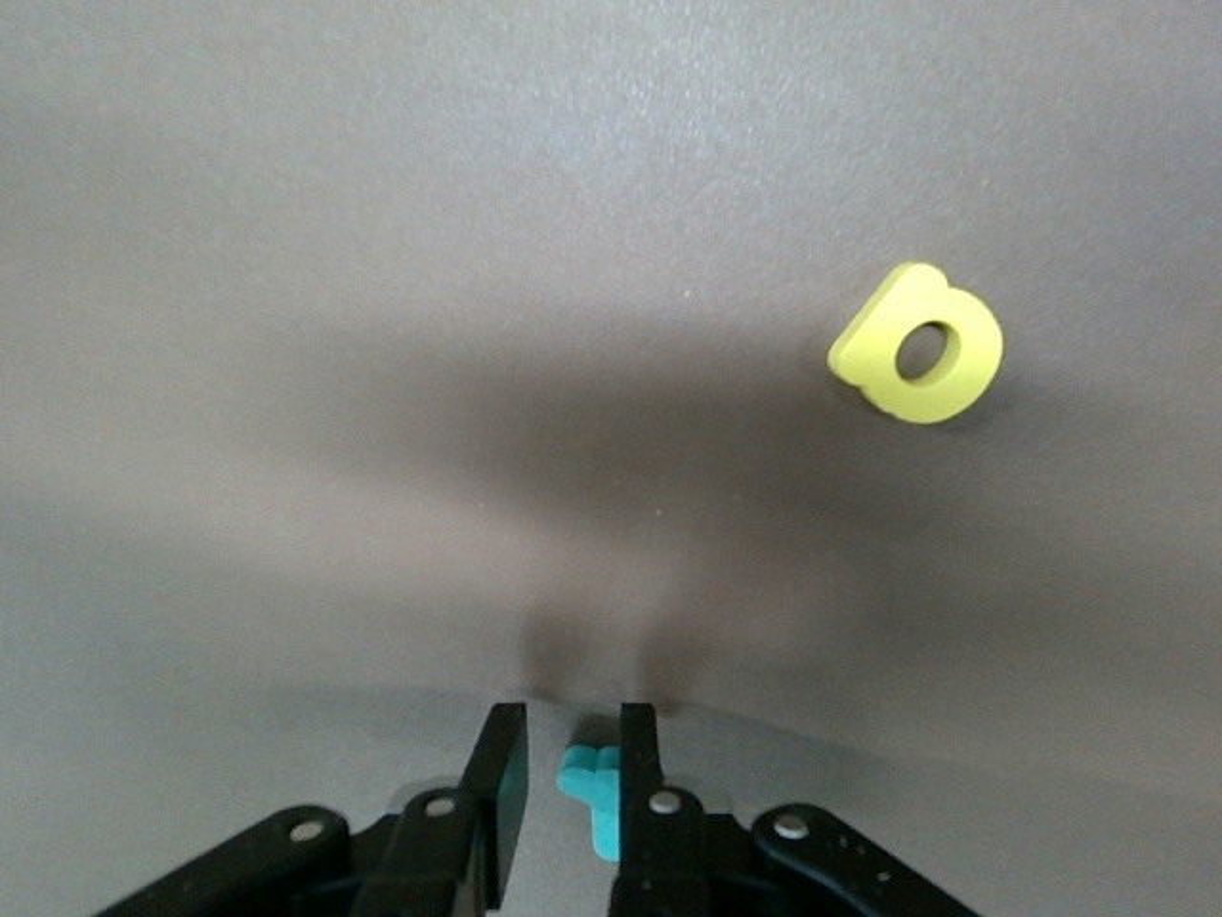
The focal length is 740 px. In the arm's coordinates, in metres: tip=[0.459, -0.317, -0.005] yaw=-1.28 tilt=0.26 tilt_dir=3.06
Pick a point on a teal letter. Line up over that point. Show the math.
Teal letter: pixel (592, 793)
Where the gripper would land: (570, 746)
Offset right in the picture ≈ 0.007 m
Offset up in the picture ≈ -0.002 m
Picture right, in the arm's axes = (cos(yaw), sin(yaw)) = (cos(-1.28), sin(-1.28)) = (0.287, -0.958)
Picture up, in the arm's axes = (-sin(yaw), cos(yaw)) = (0.958, 0.287)
Move = offset right × picture right + offset up × picture up = 0.007 × (0.287, -0.958) + (-0.002) × (0.958, 0.287) = (0.000, -0.007) m
New position = tip + move = (0.459, -0.317) + (0.000, -0.007) = (0.459, -0.324) m
Length of the move = √(0.000² + (-0.007)²) = 0.007 m
Lined up before the move (within 0.02 m)? 0.007 < 0.02, so yes
